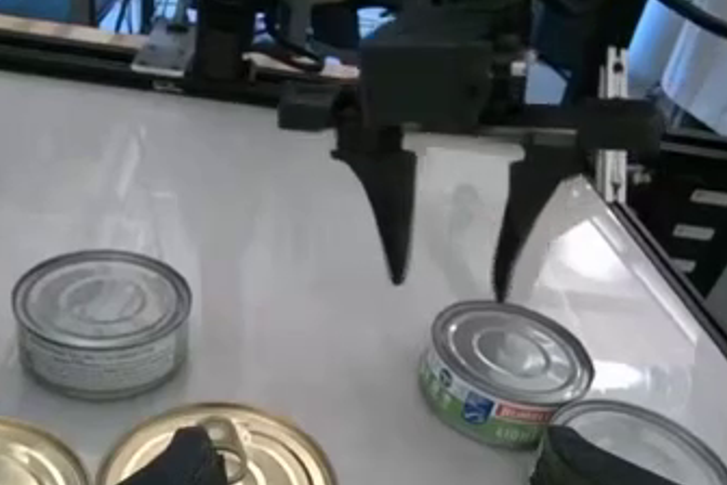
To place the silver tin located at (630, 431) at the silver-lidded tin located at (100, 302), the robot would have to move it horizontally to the left in the image.
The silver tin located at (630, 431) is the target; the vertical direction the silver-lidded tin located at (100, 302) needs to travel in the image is down.
